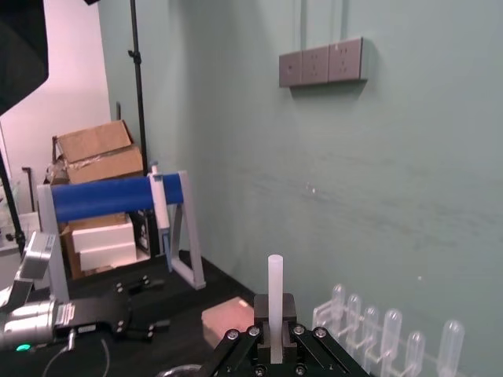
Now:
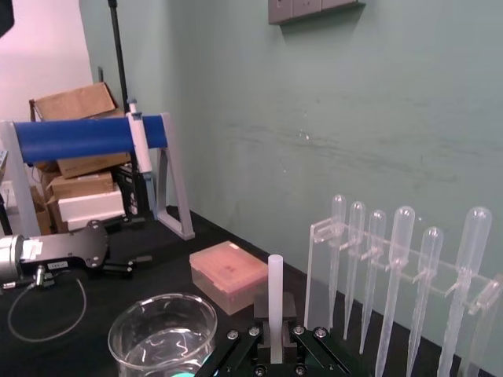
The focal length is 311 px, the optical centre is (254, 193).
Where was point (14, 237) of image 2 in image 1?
[51, 302]
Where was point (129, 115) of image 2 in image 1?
[150, 176]
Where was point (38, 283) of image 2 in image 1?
[70, 347]
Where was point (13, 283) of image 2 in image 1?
[46, 344]
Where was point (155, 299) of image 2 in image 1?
[175, 371]
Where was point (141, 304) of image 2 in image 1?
[163, 375]
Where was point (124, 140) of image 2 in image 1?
[145, 197]
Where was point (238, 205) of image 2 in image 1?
[246, 246]
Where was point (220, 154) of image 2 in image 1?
[230, 196]
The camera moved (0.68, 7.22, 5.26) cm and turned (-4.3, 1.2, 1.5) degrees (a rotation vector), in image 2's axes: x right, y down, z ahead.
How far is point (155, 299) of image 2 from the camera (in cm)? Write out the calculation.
Same point in image 1: (175, 371)
Lens distortion: small
Corrected for the turn = (175, 371) rotated by (4.3, -1.2, -1.5) degrees = (175, 344)
Shift in y = 344 - 299 = 45 px
Pixels from centre = 344 - 193 = 151 px
Depth = (focal length * move down - pixels from centre * move ahead) / shift = (311 * 7.22 - 151 * 5.26) / 45 = (2245.42 - 794.26) / 45 = 1451.16 / 45 = 32.2 cm
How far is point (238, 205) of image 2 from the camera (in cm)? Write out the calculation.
Same point in image 1: (246, 246)
Lens distortion: small
Corrected for the turn = (246, 246) rotated by (4.3, -1.2, -1.5) degrees = (241, 223)
Shift in y = 223 - 205 = 18 px
Pixels from centre = 223 - 193 = 30 px
Depth = (focal length * move down - pixels from centre * move ahead) / shift = (311 * 7.22 - 30 * 5.26) / 18 = (2245.42 - 157.8) / 18 = 2087.62 / 18 = 116.0 cm
